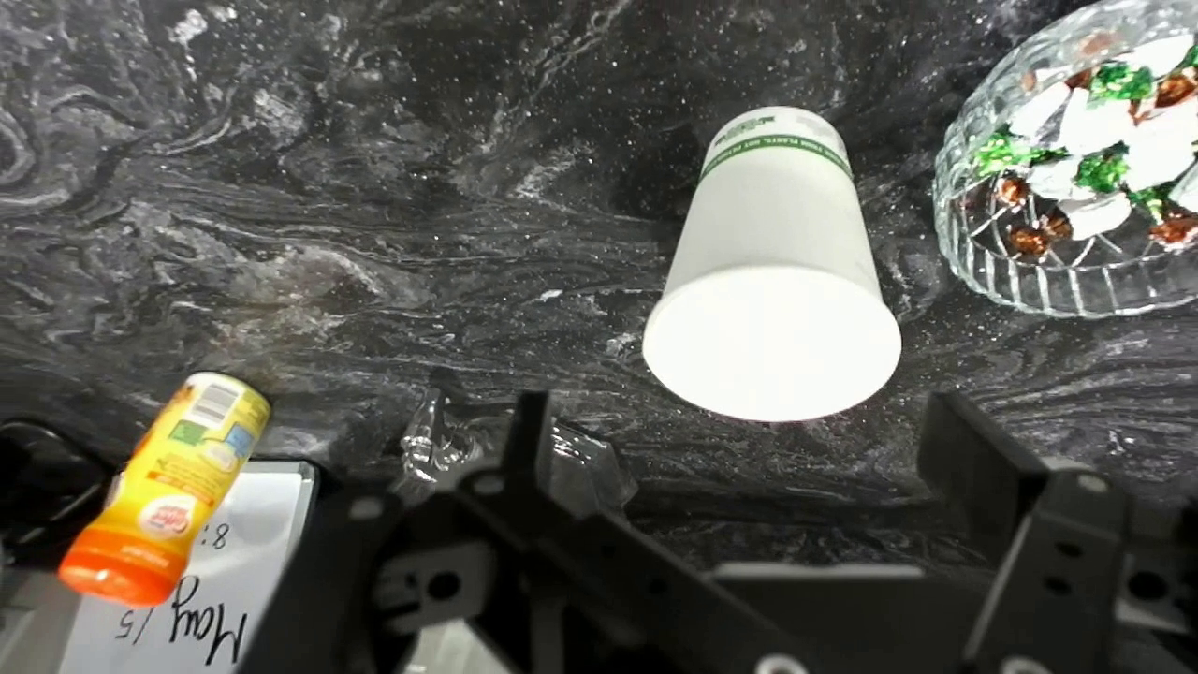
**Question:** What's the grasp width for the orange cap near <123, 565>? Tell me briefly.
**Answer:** Looks like 4.7 cm.

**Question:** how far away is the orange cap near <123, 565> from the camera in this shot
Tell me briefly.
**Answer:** 48.7 cm from the camera.

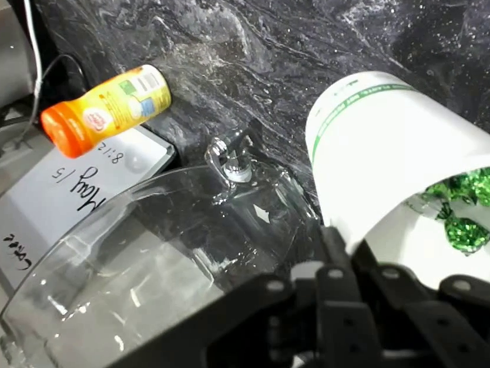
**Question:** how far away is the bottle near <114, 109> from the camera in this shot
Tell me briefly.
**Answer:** 59.6 cm from the camera.

